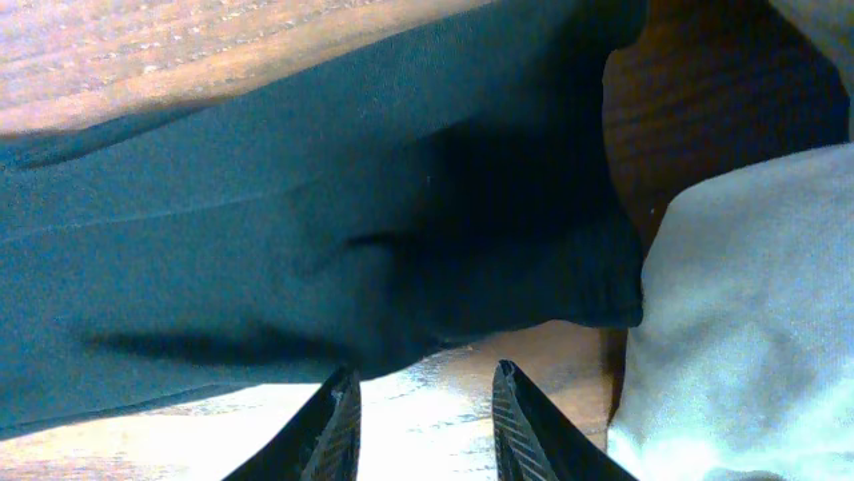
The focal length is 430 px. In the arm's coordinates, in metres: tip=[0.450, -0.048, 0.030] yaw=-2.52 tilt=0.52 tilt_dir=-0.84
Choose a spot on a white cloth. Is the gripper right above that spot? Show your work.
White cloth: at (747, 307)
Where the gripper would land: (431, 362)
Gap right in the picture ≈ 0.066 m
Gap up in the picture ≈ 0.020 m
Picture right, in the arm's axes = (cos(yaw), sin(yaw)) = (cos(-2.52), sin(-2.52)) = (-0.813, -0.582)
Picture up, in the arm's axes = (-sin(yaw), cos(yaw)) = (0.582, -0.813)
Move = gap right * picture right + gap up * picture up = 0.066 * (-0.813, -0.582) + 0.020 * (0.582, -0.813) = (-0.042, -0.055) m
New position = tip + move = (0.450, -0.048) + (-0.042, -0.055) = (0.408, -0.103) m
Length of the move = sqrt((-0.042)^2 + (-0.055)^2) = 0.069 m
Lined up (within 0.02 m)? 0.069 >= 0.02, so no
